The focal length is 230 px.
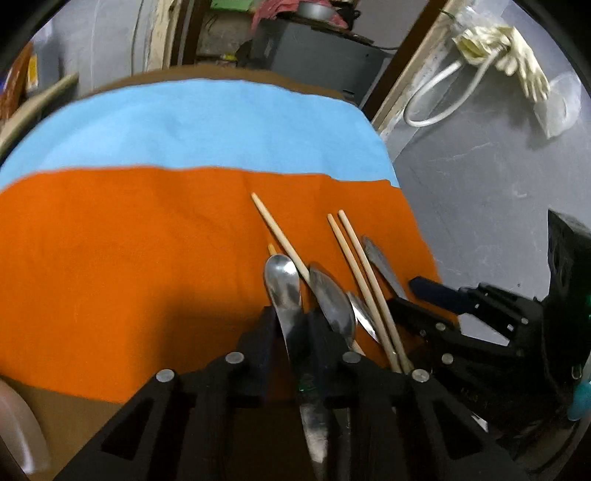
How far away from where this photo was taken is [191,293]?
10.9cm

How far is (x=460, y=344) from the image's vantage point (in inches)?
3.75

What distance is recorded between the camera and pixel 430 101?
0.508 metres

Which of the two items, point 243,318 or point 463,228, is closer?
point 243,318

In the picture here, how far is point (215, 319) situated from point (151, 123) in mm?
178

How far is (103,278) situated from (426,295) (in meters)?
0.224

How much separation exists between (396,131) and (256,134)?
69.2 cm

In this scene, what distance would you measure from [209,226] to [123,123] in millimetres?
145

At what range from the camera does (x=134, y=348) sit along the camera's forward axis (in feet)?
0.280

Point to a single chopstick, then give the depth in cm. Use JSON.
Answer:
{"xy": [280, 236], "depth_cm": 14.3}

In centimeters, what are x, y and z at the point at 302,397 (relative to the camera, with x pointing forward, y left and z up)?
(9.7, -0.5, -6.8)

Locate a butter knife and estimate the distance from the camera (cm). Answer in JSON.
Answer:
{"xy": [282, 281], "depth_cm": 12.6}

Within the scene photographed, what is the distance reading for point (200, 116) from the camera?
170 mm

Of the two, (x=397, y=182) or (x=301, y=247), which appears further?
(x=397, y=182)

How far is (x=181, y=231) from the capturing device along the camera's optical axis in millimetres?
122

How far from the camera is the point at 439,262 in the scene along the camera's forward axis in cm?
62.3

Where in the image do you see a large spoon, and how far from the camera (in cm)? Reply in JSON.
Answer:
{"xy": [332, 303], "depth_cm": 12.5}

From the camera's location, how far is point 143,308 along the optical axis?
9.6cm

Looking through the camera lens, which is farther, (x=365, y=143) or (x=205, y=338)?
(x=365, y=143)

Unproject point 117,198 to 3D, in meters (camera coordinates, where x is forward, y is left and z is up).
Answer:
(0.113, 0.115, 0.039)
